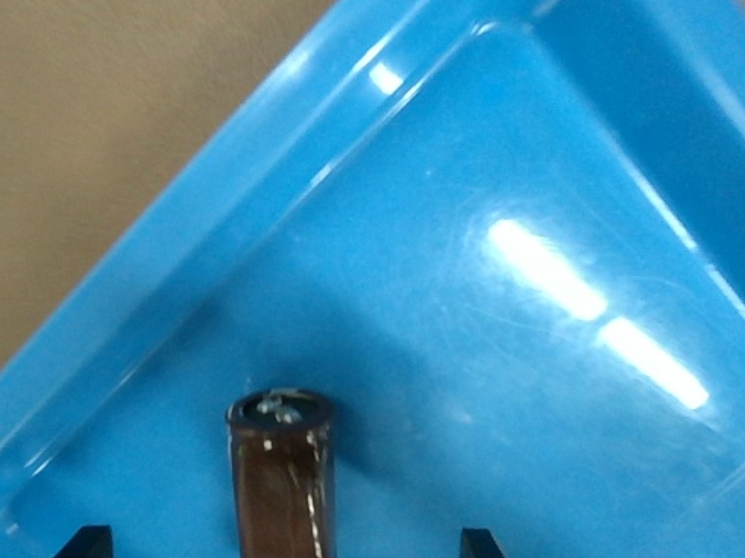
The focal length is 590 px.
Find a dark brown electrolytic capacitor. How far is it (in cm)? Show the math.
Position in the image: (279, 426)
Endpoints: (237, 507), (333, 503)
Size in the image = sqrt((333 - 237)**2 + (507 - 503)**2) = 96 px
Real size ~ 2.4 cm
Distance from the camera = focal length * real size / size in the image = 590 * 2.4 / 96 = 14.8 cm
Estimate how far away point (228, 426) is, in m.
0.143
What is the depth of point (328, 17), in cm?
11.8
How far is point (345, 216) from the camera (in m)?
0.159
